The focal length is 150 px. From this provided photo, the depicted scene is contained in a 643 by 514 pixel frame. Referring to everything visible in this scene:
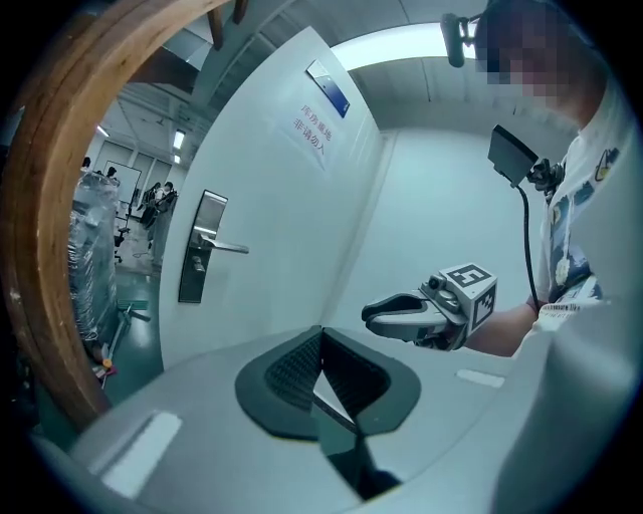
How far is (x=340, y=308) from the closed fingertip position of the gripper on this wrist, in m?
0.878

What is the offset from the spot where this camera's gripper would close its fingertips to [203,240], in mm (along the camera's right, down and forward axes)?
(-299, -89, 210)

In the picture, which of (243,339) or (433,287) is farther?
(243,339)

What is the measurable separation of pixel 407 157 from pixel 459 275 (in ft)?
3.236

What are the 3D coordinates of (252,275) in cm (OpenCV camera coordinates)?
(-24.2, 7.3, 50.7)

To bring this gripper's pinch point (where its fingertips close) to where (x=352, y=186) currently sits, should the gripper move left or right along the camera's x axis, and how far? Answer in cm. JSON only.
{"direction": "right", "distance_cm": 16.1}

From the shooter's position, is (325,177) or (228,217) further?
(325,177)

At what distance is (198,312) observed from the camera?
38.8cm

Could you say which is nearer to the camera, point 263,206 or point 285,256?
point 263,206

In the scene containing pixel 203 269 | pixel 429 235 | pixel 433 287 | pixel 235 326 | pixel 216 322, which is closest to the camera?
pixel 433 287

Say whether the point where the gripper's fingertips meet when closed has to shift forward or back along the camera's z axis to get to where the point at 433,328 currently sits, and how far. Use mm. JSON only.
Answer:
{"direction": "forward", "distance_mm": 50}

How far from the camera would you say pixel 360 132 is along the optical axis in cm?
68.3

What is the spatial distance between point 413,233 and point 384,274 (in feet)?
0.944

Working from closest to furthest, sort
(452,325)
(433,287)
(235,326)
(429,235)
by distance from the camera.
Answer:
(452,325) < (433,287) < (235,326) < (429,235)

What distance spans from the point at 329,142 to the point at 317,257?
0.534 m

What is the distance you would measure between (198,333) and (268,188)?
550mm

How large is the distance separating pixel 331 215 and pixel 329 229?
0.070 m

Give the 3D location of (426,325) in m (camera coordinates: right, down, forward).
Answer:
(0.133, 0.090, 0.159)

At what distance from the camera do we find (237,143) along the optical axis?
33.4 cm

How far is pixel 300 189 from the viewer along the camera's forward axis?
0.548 meters

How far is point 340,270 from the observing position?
3.079 feet

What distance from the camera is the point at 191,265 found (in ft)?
1.123

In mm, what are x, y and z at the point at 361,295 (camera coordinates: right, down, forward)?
(242, 246, 879)

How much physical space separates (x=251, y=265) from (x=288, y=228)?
0.194 metres

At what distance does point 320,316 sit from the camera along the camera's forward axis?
0.950 metres

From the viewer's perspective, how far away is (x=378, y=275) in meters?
0.846

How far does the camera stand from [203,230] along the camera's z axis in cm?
34.4
